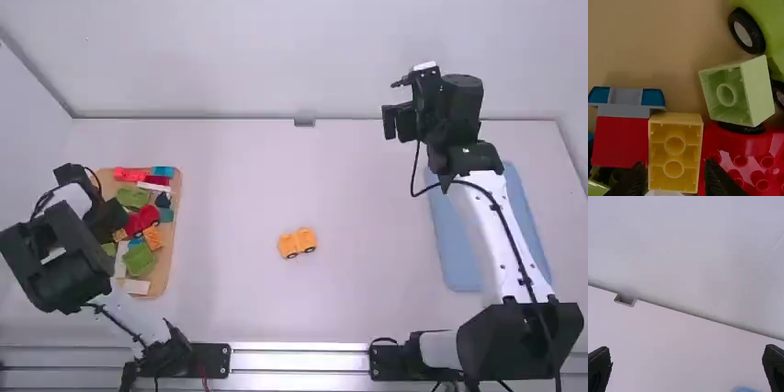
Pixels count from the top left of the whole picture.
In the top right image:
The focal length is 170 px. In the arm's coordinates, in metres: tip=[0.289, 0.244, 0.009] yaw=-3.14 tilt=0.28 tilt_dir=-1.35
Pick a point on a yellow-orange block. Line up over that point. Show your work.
Yellow-orange block: pixel (675, 142)
Where the gripper would land: (676, 162)
Error right in the image ≈ 0.000 m
Error up in the image ≈ 0.011 m
Image right, in the arm's axes = (cos(yaw), sin(yaw)) = (cos(-3.14), sin(-3.14)) = (-1.000, -0.002)
Image up, in the arm's axes = (-sin(yaw), cos(yaw)) = (0.002, -1.000)
Move = error right × image right + error up × image up = 0.000 × (-1.000, -0.002) + 0.011 × (0.002, -1.000) = (0.000, -0.011) m
Goal = tip + move = (0.289, 0.244) + (0.000, -0.011) = (0.289, 0.233) m
Length of the move = √(0.000² + (-0.011)²) = 0.011 m
Lined up already (within 0.02 m)? 0.011 < 0.02, so yes
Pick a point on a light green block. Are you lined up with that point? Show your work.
Light green block: pixel (739, 92)
Where the gripper would land: (676, 162)
Error right in the image ≈ 0.033 m
Error up in the image ≈ 0.042 m
Image right, in the arm's axes = (cos(yaw), sin(yaw)) = (cos(-3.14), sin(-3.14)) = (-1.000, -0.002)
Image up, in the arm's axes = (-sin(yaw), cos(yaw)) = (0.002, -1.000)
Move = error right × image right + error up × image up = 0.033 × (-1.000, -0.002) + 0.042 × (0.002, -1.000) = (-0.033, -0.042) m
Goal = tip + move = (0.289, 0.244) + (-0.033, -0.042) = (0.256, 0.202) m
Length of the move = √((-0.033)² + (-0.042)²) = 0.053 m
Lined up (within 0.02 m)? 0.053 ≥ 0.02, so no
